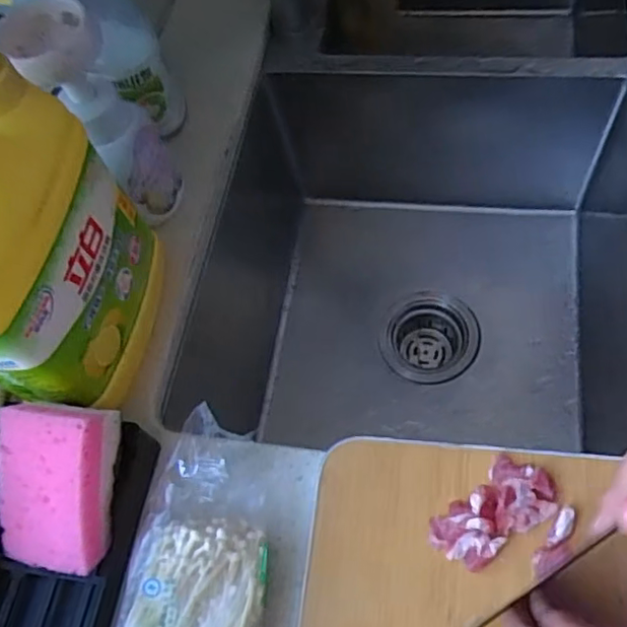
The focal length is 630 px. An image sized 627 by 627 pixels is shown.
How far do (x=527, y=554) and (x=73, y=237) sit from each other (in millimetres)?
320

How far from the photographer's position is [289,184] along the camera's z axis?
73.2cm

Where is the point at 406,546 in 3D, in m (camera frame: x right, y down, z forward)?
(0.056, 0.140, 0.379)

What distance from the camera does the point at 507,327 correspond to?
2.179 ft

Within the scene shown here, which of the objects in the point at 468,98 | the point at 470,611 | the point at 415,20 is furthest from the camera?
the point at 415,20

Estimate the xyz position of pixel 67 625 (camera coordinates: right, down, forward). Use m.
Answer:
(-0.153, 0.194, 0.408)

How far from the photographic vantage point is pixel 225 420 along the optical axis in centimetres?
74.4

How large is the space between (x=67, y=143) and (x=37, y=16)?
11.2cm

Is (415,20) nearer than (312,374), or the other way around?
(312,374)

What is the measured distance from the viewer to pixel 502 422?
2.045ft

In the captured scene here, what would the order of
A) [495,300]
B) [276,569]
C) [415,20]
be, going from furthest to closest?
[415,20]
[495,300]
[276,569]

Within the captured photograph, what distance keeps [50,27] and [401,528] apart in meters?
0.387

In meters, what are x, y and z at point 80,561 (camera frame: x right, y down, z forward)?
(-0.134, 0.143, 0.376)

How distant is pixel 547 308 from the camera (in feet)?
2.199

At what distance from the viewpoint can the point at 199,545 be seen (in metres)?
0.375

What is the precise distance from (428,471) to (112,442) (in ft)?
0.633

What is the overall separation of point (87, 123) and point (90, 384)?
7.15 inches

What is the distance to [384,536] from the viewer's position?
383mm

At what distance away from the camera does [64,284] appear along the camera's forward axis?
0.365 m

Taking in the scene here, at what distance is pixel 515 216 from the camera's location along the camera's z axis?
0.725 meters

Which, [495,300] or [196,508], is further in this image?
[495,300]

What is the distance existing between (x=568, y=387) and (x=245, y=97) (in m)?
0.432

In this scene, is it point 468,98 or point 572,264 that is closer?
point 468,98
